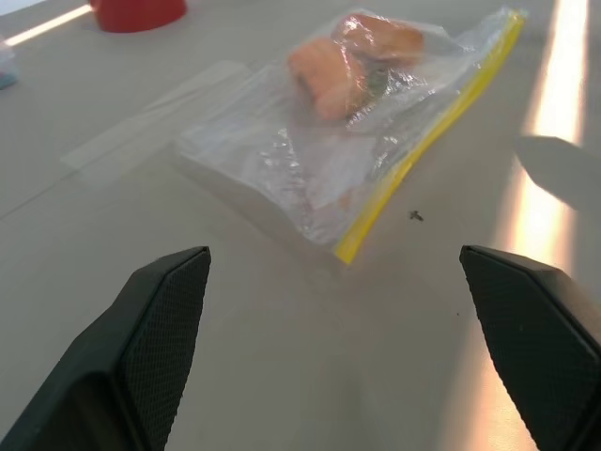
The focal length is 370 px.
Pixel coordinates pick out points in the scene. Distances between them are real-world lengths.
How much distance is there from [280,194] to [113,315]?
14.4cm

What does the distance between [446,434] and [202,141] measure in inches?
8.37

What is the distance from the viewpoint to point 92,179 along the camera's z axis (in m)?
0.238

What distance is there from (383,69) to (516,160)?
0.103 meters

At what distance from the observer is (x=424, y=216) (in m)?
0.194

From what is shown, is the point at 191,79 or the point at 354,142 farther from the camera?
the point at 191,79

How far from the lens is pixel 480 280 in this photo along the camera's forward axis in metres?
0.094

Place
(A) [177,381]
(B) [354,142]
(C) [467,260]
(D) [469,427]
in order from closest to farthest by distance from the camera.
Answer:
(A) [177,381]
(C) [467,260]
(D) [469,427]
(B) [354,142]

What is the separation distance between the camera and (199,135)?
0.254m

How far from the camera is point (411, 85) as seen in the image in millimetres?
240

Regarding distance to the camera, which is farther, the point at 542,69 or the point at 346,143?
the point at 542,69

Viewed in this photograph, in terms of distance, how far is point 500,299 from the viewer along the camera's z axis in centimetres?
8.3

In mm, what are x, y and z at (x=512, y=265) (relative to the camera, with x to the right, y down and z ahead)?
(46, 8, 80)

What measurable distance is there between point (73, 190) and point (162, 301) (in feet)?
0.675

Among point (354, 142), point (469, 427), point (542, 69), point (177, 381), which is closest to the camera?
point (177, 381)

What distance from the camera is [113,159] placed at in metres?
0.250

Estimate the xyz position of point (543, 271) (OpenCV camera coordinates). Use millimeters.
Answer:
(49, 9, 74)

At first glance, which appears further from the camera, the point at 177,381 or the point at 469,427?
the point at 469,427

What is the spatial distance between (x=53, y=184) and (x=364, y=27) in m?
0.236

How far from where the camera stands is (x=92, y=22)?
43.9 centimetres

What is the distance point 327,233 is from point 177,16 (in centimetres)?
37.4

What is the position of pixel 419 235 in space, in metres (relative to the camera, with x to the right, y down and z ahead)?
(0.059, 0.004, 0.187)

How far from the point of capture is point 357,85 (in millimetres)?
238
